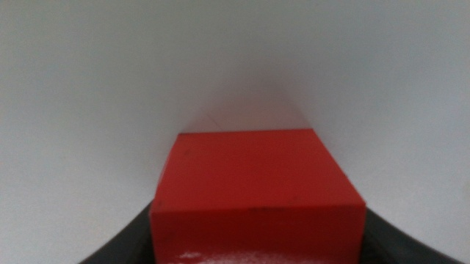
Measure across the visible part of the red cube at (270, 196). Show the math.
Actual span ≈ 5.1 cm
Edges: (155, 196), (360, 196)
Span in pixels = 360 − 155 = 205 px
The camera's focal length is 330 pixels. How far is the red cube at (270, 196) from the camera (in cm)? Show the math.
Depth = focal length × actual span / span in pixels = 330 × 5.1 / 205 = 8.2 cm
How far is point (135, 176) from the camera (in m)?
0.121
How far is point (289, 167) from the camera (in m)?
0.095
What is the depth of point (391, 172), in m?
0.128
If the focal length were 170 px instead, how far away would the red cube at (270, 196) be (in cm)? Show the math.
Depth = focal length × actual span / span in pixels = 170 × 5.1 / 205 = 4.2 cm
